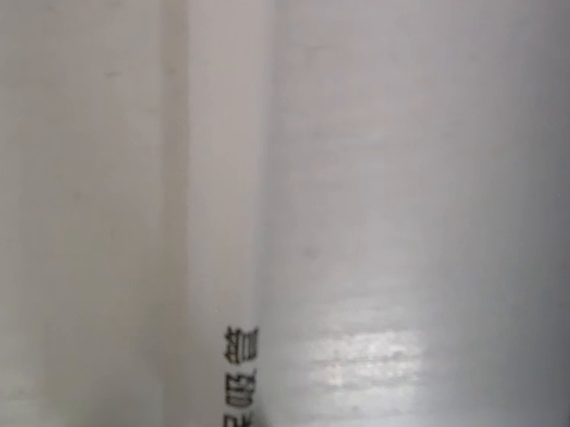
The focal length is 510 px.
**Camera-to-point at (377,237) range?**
Somewhere near 8.6 cm.

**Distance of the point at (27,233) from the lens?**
It's about 7.4 cm away.

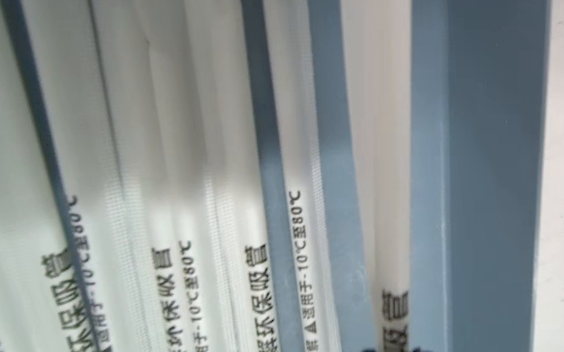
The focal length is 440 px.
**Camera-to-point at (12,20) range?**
Somewhere near 12.1 cm.

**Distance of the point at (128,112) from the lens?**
It's about 12.7 cm away.

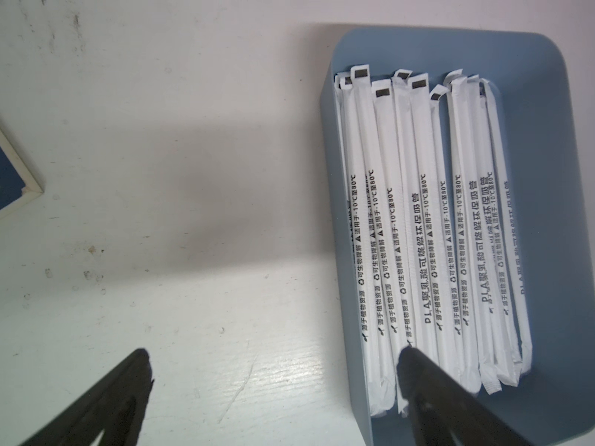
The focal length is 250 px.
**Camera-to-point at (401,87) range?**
Somewhere near 20.4 cm.

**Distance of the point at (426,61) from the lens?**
It's about 19.7 cm away.

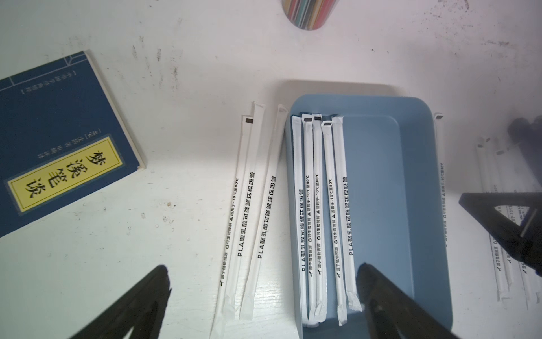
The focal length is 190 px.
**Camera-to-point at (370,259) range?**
Somewhere near 24.7 cm.

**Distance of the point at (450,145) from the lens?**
It's about 28.8 cm away.

